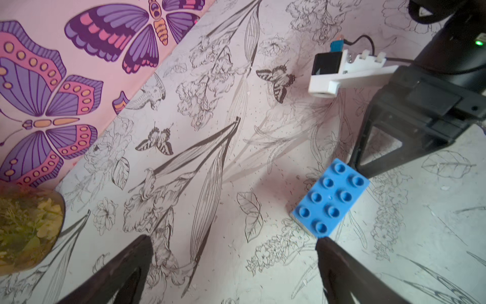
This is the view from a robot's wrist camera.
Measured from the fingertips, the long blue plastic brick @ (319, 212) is 0.09 m away.
